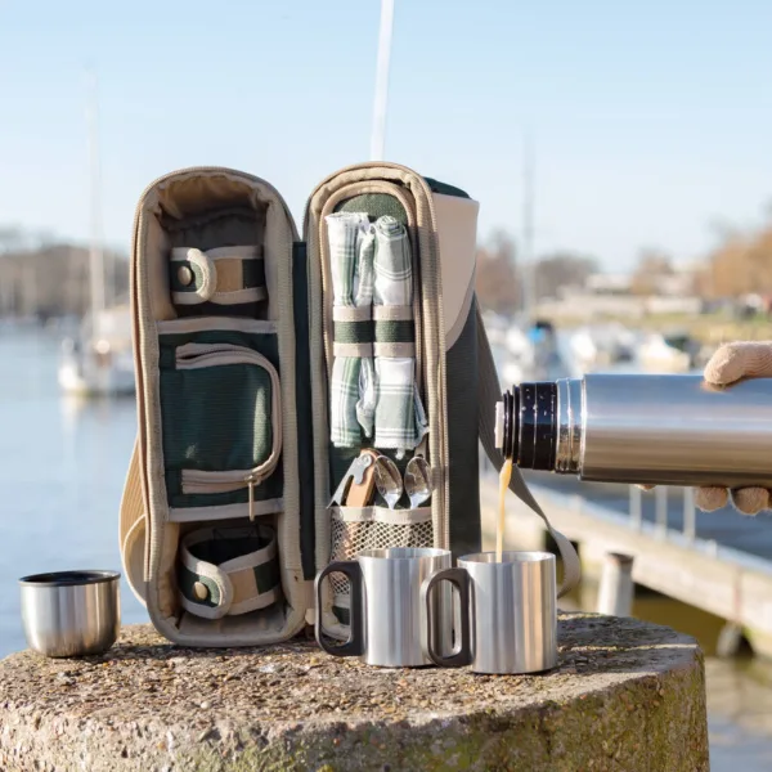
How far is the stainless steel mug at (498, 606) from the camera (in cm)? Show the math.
Opposite edges: (422, 611), (556, 611)
Real size ≈ 28.6 cm
Size in pixels = 556 - 422 = 134 px
Focal length ≈ 1340 px
Depth = focal length * real size / size in pixels = 1340 * 28.6 / 134 = 286.0 cm
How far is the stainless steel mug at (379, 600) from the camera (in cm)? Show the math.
Opposite edges: (315, 608), (460, 608)
Real size ≈ 32.2 cm
Size in pixels = 460 - 315 = 145 px
Depth = focal length * real size / size in pixels = 1340 * 32.2 / 145 = 297.6 cm
